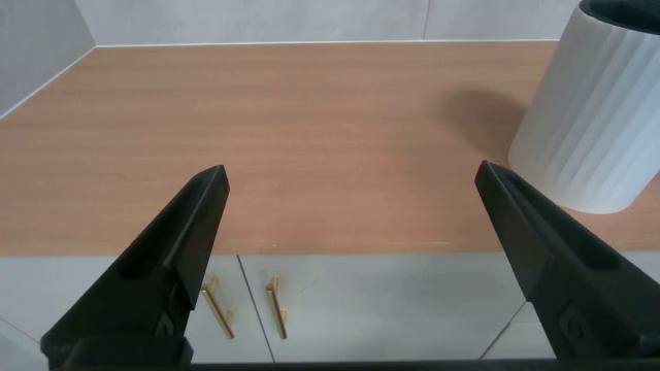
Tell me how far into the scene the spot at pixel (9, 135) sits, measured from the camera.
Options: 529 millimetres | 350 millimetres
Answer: 529 millimetres
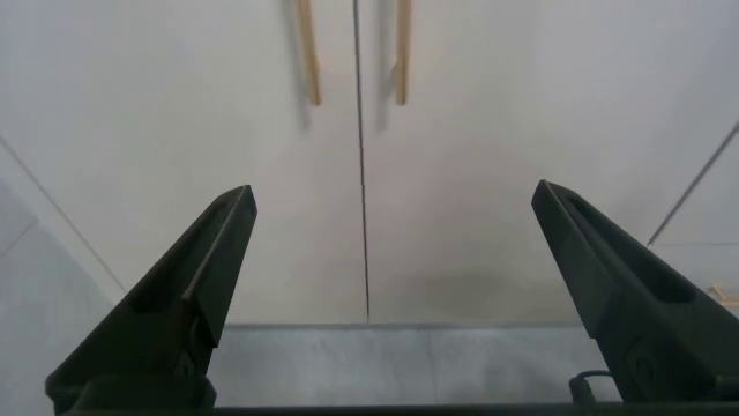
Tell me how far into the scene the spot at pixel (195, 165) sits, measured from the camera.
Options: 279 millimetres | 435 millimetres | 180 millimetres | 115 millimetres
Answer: 435 millimetres
